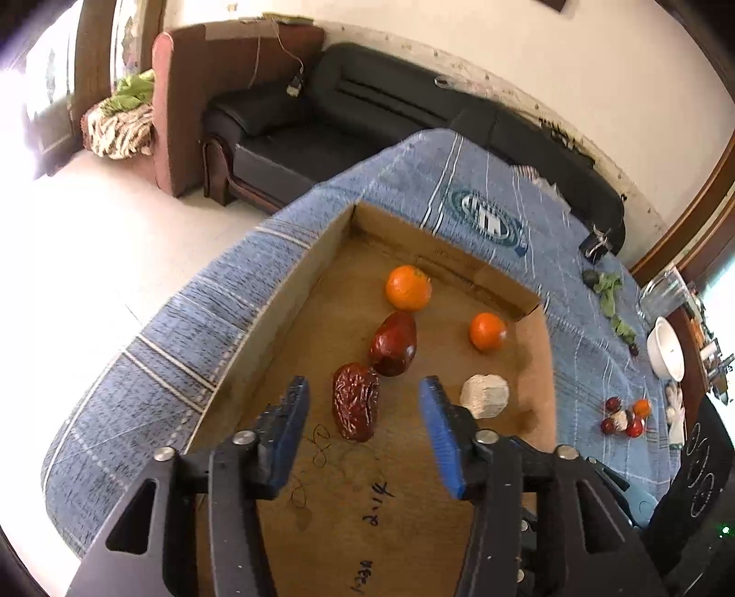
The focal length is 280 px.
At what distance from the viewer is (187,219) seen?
112.8 cm

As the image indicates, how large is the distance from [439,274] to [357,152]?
1.083 meters

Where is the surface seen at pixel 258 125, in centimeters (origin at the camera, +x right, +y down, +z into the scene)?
(-45.6, -78.2, 95.7)

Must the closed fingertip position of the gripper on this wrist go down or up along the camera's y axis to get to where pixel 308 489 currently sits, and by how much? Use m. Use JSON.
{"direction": "down", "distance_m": 0.062}

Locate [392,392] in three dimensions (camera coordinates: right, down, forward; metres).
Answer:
(0.017, 0.054, 0.177)

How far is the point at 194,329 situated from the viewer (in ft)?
0.515

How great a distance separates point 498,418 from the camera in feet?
0.626

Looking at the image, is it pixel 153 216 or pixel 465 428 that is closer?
pixel 465 428

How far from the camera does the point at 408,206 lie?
305 mm

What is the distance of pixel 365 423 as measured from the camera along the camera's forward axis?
0.140 meters

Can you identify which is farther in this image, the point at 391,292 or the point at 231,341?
the point at 391,292

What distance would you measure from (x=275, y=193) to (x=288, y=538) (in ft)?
3.697

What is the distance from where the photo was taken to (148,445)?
0.109 m

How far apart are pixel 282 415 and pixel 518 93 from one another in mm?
1636

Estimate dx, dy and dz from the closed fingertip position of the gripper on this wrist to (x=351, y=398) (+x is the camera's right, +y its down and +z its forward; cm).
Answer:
(-0.7, 1.2, 1.2)

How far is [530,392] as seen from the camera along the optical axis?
0.657 feet

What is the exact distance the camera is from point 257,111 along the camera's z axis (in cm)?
93.9

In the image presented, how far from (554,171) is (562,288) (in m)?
1.060

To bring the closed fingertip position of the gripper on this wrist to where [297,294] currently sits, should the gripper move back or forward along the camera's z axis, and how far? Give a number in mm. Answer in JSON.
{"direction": "forward", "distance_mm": 48}

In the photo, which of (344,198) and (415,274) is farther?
(344,198)

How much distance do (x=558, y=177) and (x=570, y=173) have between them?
75mm

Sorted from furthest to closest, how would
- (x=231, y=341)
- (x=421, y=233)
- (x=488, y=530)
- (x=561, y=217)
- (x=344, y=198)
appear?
(x=561, y=217) → (x=344, y=198) → (x=421, y=233) → (x=231, y=341) → (x=488, y=530)

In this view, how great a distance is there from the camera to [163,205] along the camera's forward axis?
1.126m

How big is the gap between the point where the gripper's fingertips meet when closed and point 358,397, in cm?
1.7

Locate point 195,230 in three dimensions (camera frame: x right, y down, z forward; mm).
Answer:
(-789, -362, 1108)

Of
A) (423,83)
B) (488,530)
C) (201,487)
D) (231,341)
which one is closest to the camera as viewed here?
(488,530)

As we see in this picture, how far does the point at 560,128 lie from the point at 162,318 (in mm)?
1679
